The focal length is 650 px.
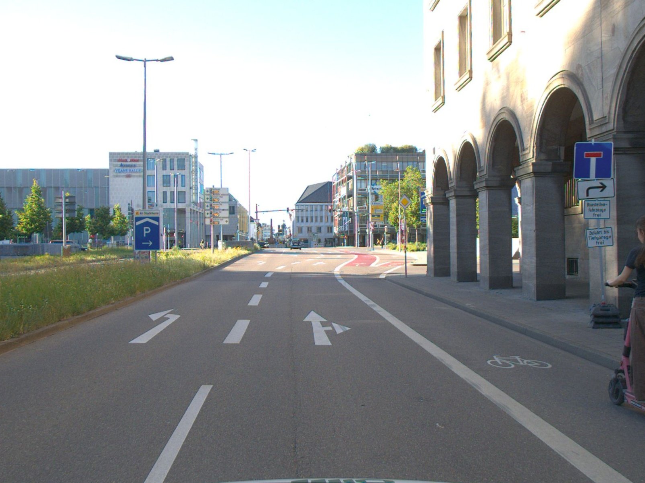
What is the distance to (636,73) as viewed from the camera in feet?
36.7

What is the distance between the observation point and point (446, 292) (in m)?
18.4

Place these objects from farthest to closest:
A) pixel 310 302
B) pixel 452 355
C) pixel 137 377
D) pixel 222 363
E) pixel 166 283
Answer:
pixel 166 283, pixel 310 302, pixel 452 355, pixel 222 363, pixel 137 377

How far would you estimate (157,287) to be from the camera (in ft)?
62.9

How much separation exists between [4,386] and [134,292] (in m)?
9.93

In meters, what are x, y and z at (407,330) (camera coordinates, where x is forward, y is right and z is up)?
(11.56, 1.50, -1.50)

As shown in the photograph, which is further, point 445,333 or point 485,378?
point 445,333

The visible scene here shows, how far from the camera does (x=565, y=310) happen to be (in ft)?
42.7

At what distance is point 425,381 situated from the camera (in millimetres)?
7300

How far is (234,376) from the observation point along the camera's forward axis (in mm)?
7439

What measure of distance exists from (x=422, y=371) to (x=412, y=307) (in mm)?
7734

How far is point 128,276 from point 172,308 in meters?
4.81

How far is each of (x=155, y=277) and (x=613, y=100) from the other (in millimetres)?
14001

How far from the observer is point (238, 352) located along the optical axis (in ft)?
29.5

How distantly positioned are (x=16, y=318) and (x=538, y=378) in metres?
6.96

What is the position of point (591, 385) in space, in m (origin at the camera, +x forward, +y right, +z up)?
(7.15, 2.92, -1.50)

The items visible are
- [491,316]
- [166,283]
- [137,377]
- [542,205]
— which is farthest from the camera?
[166,283]

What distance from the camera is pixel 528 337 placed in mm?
10733

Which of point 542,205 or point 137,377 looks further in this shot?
point 542,205

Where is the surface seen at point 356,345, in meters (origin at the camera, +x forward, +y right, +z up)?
(9.81, 0.51, -1.50)

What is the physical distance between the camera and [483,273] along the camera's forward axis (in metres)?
19.6

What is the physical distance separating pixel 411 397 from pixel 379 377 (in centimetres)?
99

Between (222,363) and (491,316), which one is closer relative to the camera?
(222,363)
